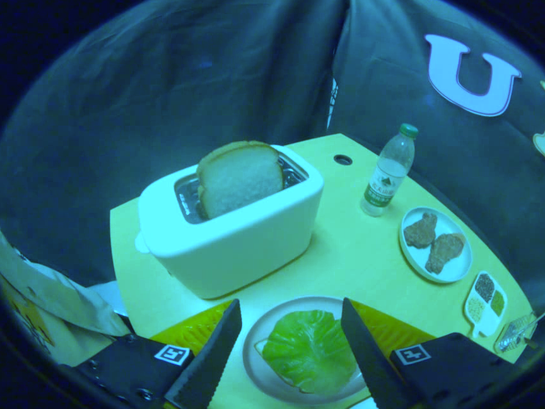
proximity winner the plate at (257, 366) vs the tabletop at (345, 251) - the plate
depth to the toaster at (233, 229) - 19 centimetres
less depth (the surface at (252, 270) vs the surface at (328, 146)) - the surface at (252, 270)
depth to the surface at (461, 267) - 29 centimetres
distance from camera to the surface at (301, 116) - 74 centimetres
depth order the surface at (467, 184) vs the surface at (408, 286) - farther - the surface at (467, 184)
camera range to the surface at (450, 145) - 42 centimetres
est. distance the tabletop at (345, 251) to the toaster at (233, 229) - 25 centimetres
